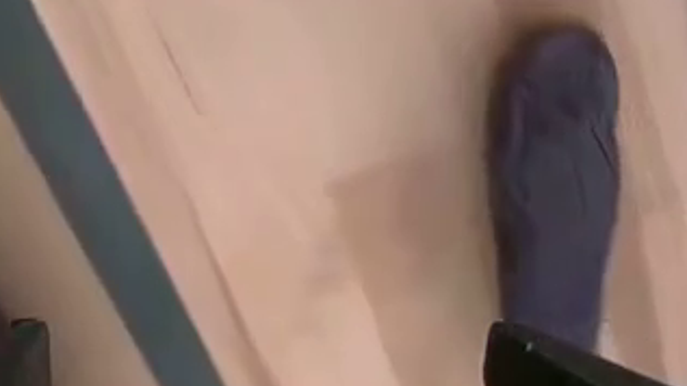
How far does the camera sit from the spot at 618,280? ~26 centimetres.
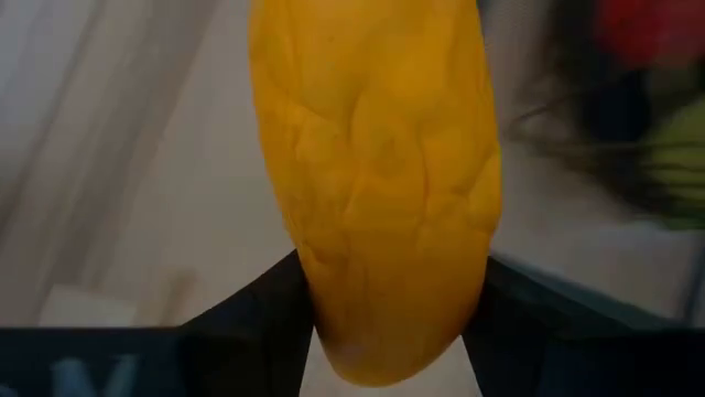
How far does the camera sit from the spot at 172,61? ~19 centimetres.
